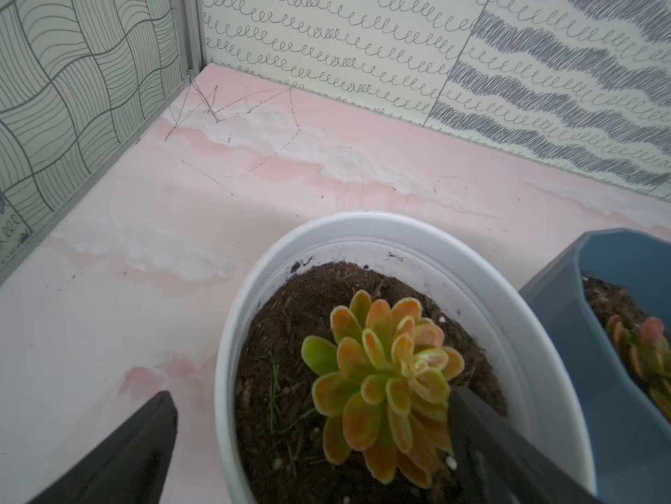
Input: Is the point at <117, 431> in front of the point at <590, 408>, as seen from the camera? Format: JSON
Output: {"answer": true}
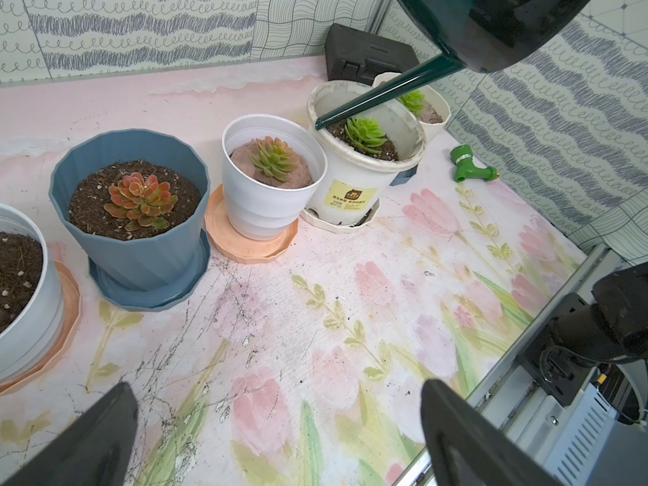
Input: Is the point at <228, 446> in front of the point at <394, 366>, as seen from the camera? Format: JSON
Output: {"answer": true}
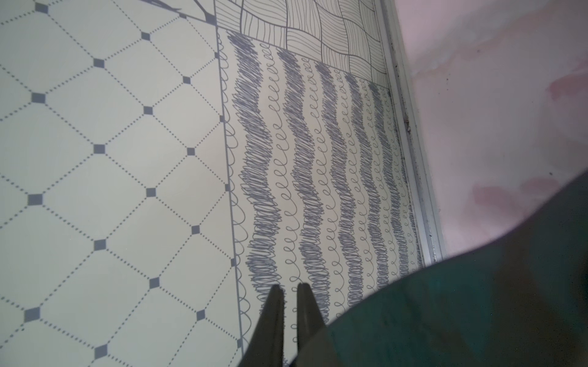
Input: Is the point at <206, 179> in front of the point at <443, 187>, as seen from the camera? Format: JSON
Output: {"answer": true}
